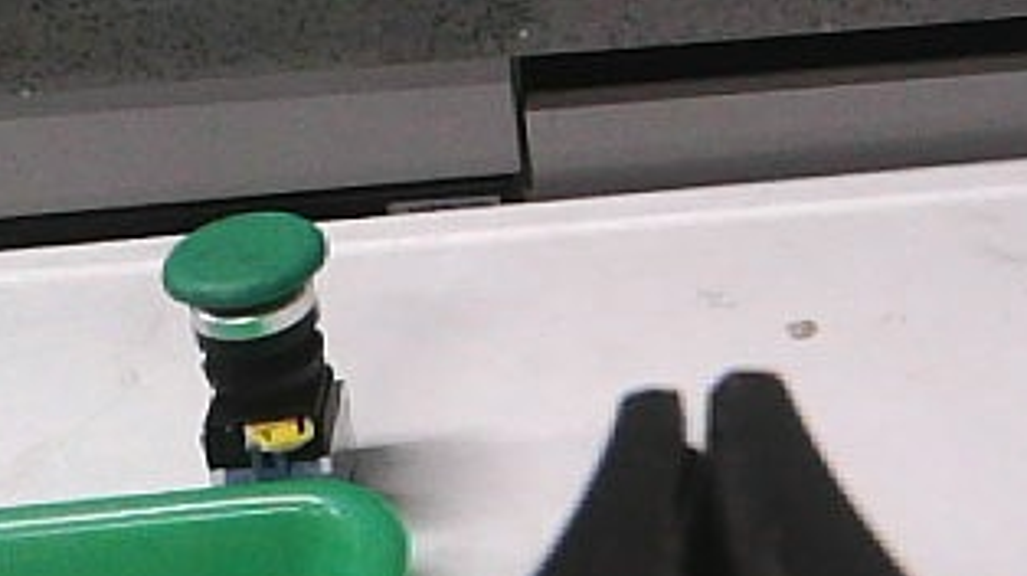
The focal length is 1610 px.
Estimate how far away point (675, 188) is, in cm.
57.3
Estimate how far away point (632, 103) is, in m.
0.56
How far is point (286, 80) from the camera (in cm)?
53.9
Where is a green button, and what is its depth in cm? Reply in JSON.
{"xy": [250, 263], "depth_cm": 38.4}
